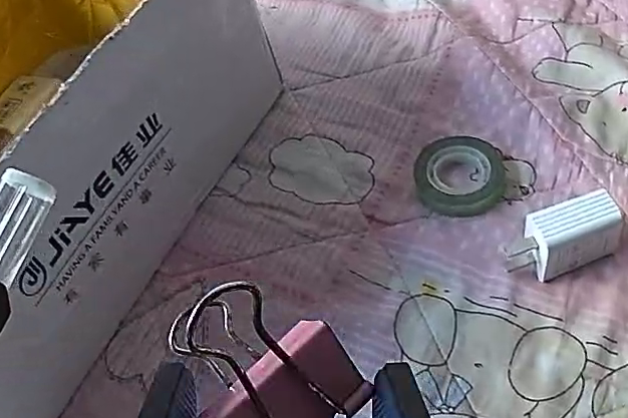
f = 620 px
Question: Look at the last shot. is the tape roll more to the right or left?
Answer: right

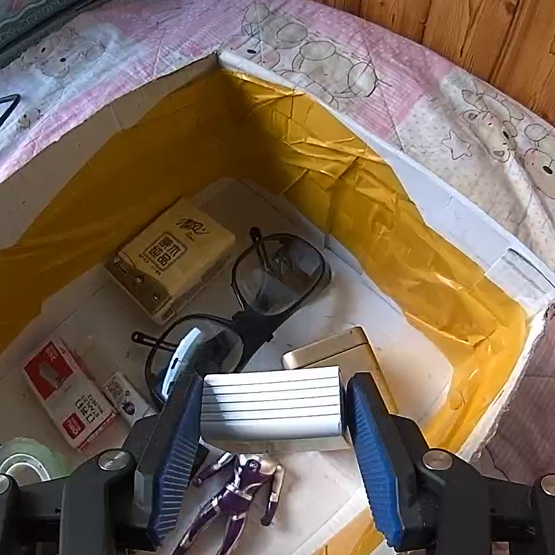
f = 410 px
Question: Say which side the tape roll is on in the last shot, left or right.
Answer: left

